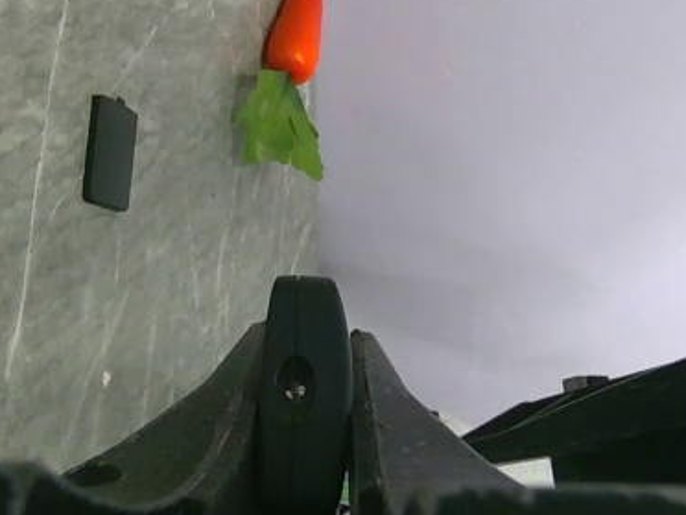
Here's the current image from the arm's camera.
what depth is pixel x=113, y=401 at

0.409m

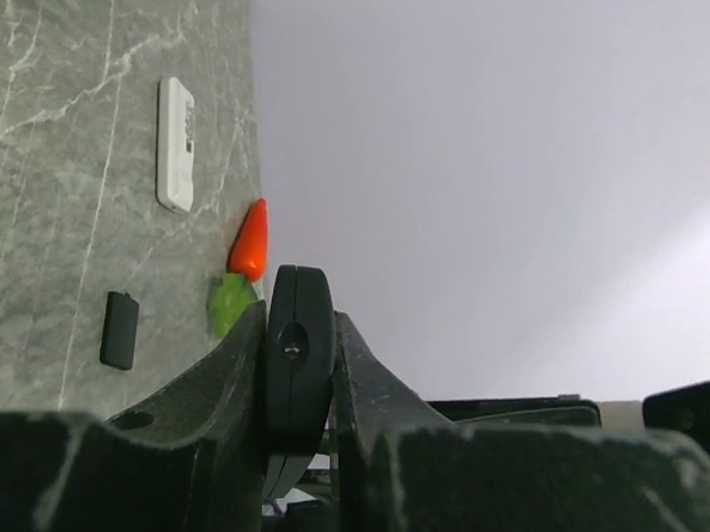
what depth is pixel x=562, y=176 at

0.806m

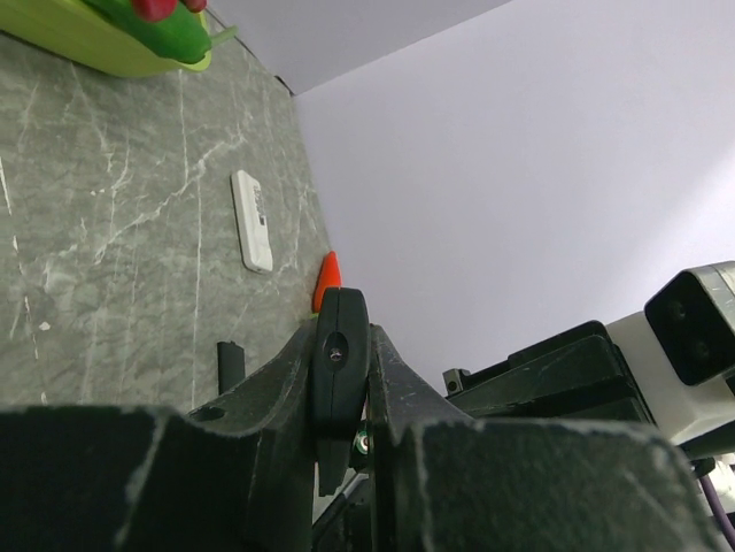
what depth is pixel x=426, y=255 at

0.843m

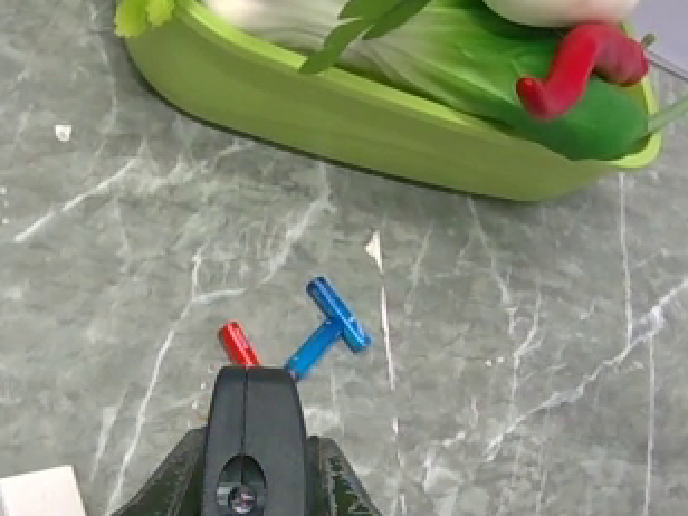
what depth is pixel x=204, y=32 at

0.397m

